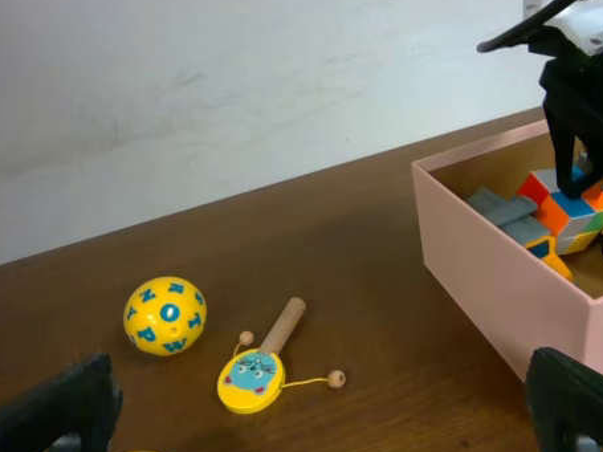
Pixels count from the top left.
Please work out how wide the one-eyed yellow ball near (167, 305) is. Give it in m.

Around 0.061 metres across.

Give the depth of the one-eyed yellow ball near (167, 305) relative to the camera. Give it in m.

0.331 metres or so.

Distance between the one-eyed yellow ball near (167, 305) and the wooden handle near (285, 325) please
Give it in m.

~0.093 metres

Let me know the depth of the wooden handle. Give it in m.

0.346 metres from the camera.

